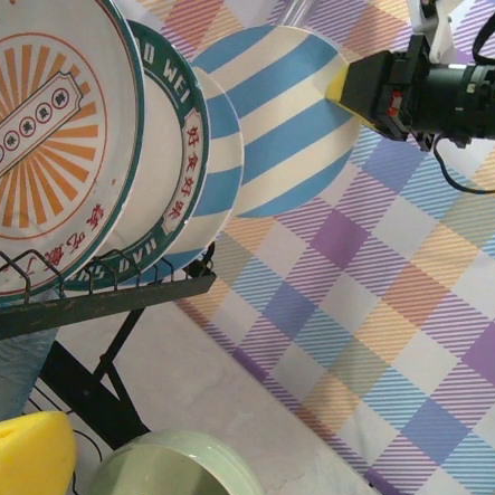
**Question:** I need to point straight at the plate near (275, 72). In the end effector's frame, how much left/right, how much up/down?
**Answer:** Left: 1.4 centimeters / up: 5.8 centimeters.

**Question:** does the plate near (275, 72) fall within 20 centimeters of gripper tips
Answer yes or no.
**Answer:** No.

